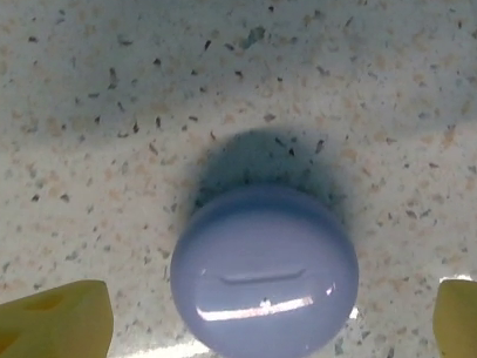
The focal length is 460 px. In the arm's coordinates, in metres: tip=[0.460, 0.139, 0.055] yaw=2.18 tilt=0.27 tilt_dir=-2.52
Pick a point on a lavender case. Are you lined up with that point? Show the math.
Lavender case: at (264, 272)
Where the gripper would land: (272, 262)
Gap right in the image ~ -0.002 m
Gap up in the image ~ -0.003 m
Image right, in the arm's axes = (cos(yaw), sin(yaw)) = (cos(2.18), sin(2.18)) = (-0.572, 0.820)
Image up, in the arm's axes = (-sin(yaw), cos(yaw)) = (-0.820, -0.572)
Move = gap right * image right + gap up * image up = -0.002 * (-0.572, 0.820) + (-0.003) * (-0.820, -0.572) = (0.004, 0.000) m
New position = tip + move = (0.460, 0.139) + (0.004, 0.000) = (0.464, 0.139) m
Length of the move = sqrt(0.004**2 + 0.000**2) = 0.004 m
Lined up (within 0.02 m)? 0.004 < 0.02, so yes
